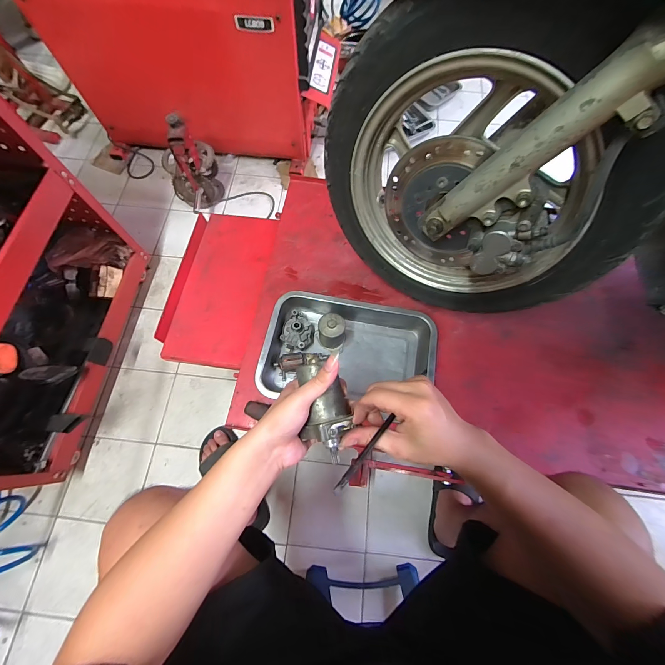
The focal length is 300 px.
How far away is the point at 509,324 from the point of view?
1.931ft

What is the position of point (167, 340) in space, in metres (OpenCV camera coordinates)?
(-0.328, 0.017, 0.602)

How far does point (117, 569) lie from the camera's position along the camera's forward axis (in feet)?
0.91

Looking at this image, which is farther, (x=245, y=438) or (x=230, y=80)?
(x=230, y=80)

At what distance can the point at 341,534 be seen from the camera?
2.475 ft

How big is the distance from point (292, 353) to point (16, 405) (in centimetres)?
73.6

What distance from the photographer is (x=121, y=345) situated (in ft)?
3.01

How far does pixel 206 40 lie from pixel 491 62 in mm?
1101

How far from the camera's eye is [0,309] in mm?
574

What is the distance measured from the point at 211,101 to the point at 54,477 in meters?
1.25

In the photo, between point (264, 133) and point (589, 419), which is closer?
point (589, 419)

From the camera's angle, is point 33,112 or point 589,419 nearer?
point 589,419

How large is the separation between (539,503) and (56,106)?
1.98 meters

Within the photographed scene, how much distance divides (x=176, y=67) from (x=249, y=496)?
1.36 m

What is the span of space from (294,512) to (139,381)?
0.57 meters

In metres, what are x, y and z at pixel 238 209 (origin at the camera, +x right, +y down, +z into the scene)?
(-0.343, -0.449, 1.104)

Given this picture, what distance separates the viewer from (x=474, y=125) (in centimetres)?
39.0

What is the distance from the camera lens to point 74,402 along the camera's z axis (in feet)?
2.50

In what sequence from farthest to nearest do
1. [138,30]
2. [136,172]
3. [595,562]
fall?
[136,172]
[138,30]
[595,562]

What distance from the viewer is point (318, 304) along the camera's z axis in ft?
1.99

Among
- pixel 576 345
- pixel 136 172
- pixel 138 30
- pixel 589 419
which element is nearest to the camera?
pixel 589 419

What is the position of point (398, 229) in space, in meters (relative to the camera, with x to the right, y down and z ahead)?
(0.106, -0.166, 0.485)

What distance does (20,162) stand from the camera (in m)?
0.64
